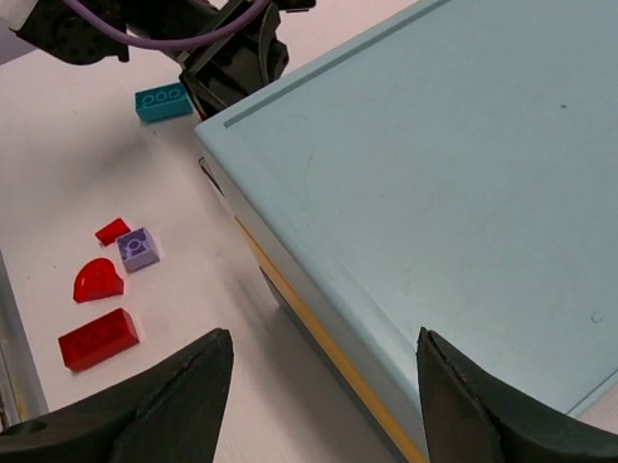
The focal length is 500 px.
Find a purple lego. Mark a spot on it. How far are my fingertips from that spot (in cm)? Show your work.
Where the fingertips would meet: at (324, 341), depth ≈ 14.9 cm
Purple lego: at (136, 247), depth ≈ 50.2 cm
Ahead = object depth - fingertip depth = 50.2 - 14.9 = 35.3 cm
Right of the fingertips ≈ -20.7 cm
Down from the fingertips ≈ -5.7 cm
Distance = √(ahead² + right² + down²) = √(35.3² + (-20.7)² + (-5.7)²) = 41.3 cm
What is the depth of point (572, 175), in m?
0.24
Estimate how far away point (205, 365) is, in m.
0.12
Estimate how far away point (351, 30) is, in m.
0.64
